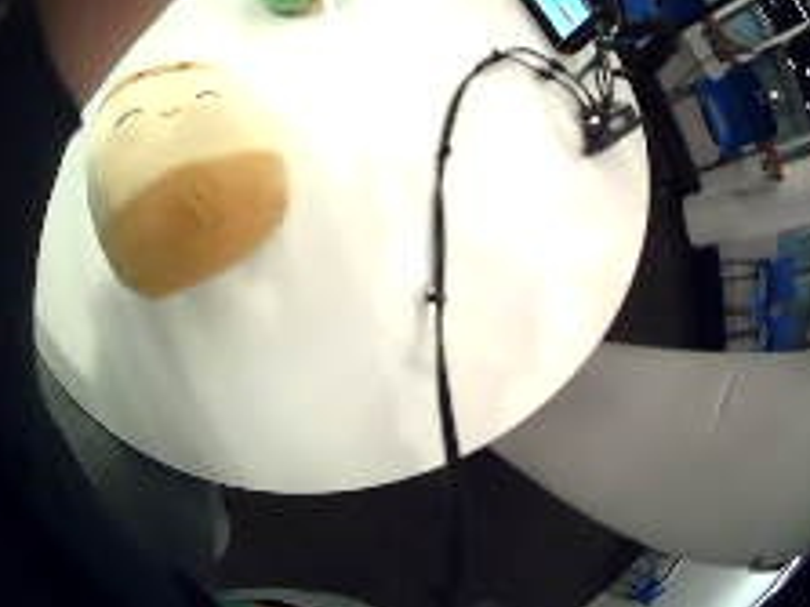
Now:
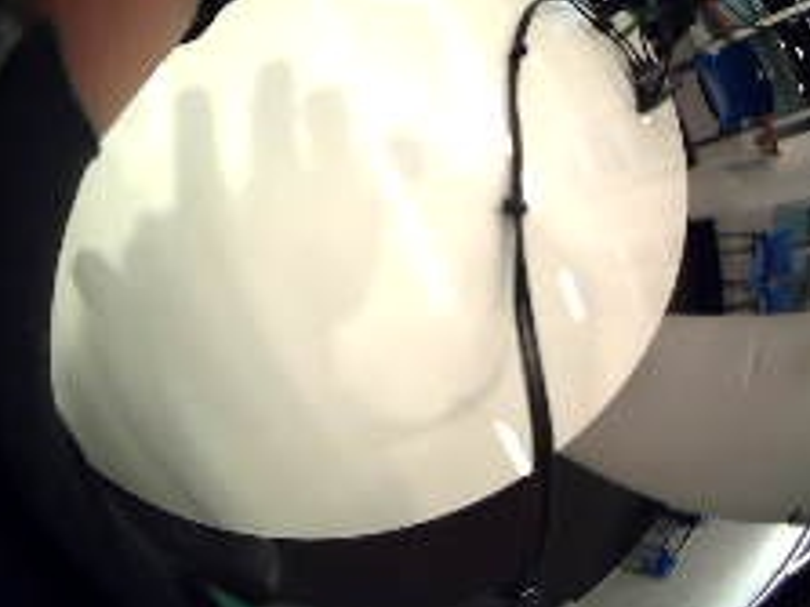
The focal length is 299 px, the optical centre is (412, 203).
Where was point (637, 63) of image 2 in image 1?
[589, 105]
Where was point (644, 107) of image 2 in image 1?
[592, 149]
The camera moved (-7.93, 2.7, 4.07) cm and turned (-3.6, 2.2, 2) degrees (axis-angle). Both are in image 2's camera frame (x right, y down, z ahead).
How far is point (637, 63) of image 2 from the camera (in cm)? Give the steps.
Match in image 1: (589, 105)
Lens distortion: too large to triangulate
Estimated depth ≈ 29.0 cm
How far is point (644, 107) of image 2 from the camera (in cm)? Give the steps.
Match in image 1: (592, 149)
Lens distortion: too large to triangulate
Estimated depth ≈ 28.0 cm
